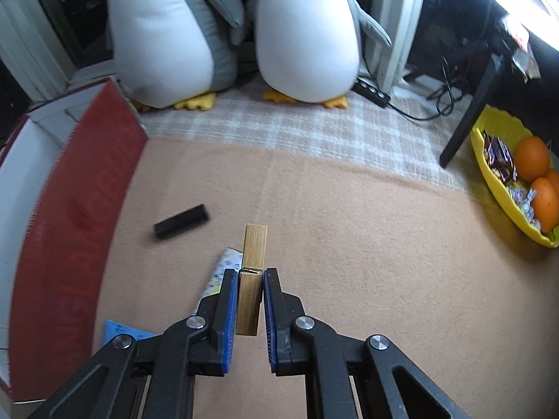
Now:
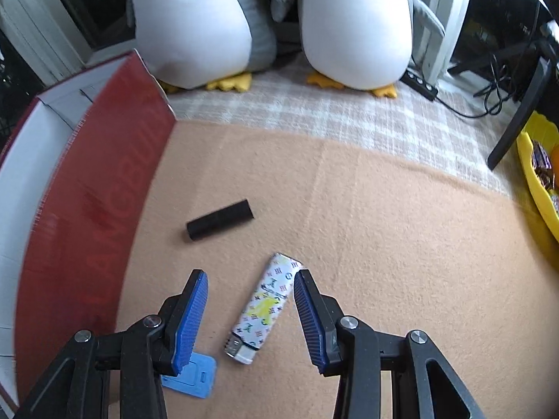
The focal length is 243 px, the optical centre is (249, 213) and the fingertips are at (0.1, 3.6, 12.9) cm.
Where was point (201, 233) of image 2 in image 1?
[166, 233]
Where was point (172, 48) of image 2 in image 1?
[144, 73]
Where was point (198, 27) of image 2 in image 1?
[166, 53]
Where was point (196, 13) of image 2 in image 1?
[164, 41]
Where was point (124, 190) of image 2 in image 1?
[103, 198]
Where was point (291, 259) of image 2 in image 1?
[240, 253]
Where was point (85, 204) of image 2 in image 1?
[70, 210]
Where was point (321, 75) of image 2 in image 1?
[275, 91]
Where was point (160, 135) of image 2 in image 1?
[133, 151]
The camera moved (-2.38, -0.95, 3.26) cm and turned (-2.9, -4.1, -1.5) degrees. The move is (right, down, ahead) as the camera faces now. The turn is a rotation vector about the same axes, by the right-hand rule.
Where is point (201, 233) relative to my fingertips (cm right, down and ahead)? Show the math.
Match in image 1: (166, 233)
Lens distortion: too large to triangulate
Estimated depth: about 18.4 cm
Right of the camera = (x - centre x) * depth / focal length = (201 - 249) * 18.4 / 243 = -3.6 cm
Down from the camera = (y - centre y) * depth / focal length = (233 - 213) * 18.4 / 243 = 1.5 cm
Offset = (right, down, depth) - fingertips = (-3.6, 1.5, 18.4) - (0.1, 3.6, 12.9) = (-3.7, -2.1, 5.5) cm
Would the fingertips close on that exact spot? no
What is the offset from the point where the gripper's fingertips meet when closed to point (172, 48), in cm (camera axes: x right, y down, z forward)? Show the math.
Match in image 1: (144, 73)
Lens distortion: too large to triangulate
Estimated depth: about 20.4 cm
Right of the camera: about -8.2 cm
Down from the camera: about -17.4 cm
Offset = (right, down, depth) - fingertips = (-8.2, -17.4, 20.4) - (0.1, 3.6, 12.9) = (-8.3, -21.0, 7.5) cm
Would the fingertips close on that exact spot? no
